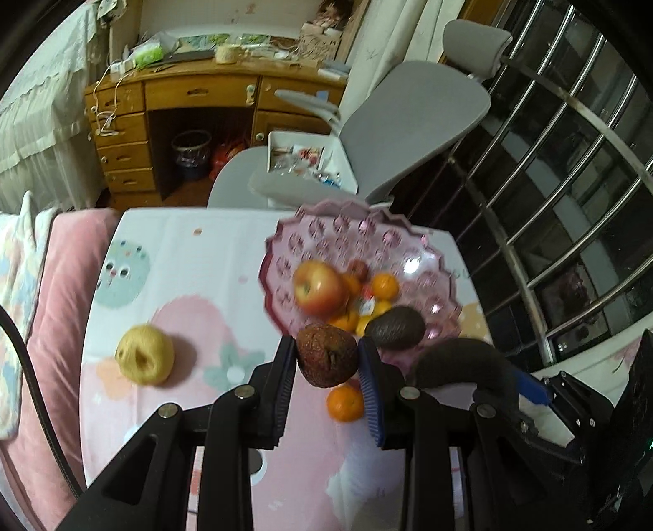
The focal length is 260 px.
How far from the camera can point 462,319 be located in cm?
40.2

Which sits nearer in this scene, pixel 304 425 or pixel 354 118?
pixel 304 425

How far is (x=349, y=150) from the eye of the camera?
74.9 cm

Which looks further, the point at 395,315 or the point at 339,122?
the point at 339,122

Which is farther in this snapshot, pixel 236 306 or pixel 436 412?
pixel 236 306

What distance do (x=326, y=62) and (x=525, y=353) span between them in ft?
4.261

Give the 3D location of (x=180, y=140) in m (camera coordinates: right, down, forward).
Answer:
(-0.814, -0.715, 1.153)

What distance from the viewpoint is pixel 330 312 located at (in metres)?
0.286

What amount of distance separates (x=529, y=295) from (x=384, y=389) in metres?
0.536

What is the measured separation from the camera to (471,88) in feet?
1.300

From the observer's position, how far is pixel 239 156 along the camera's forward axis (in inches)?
31.73

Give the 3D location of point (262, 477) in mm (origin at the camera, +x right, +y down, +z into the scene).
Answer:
(-70, 232, 205)

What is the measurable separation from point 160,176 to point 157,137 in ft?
0.721

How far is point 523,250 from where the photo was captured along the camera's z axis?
0.451 m

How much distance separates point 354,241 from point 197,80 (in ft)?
3.013

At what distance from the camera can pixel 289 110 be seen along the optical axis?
0.901 m

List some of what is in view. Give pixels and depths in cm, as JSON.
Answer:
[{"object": "red apple", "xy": [318, 289], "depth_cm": 27.3}, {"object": "dark avocado", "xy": [396, 329], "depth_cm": 28.1}, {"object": "worktop", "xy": [191, 264], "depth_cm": 32.9}, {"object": "yellow apple", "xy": [145, 360], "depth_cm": 20.6}, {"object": "loose orange", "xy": [345, 402], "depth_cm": 25.1}]

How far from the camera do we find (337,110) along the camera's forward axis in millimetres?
817
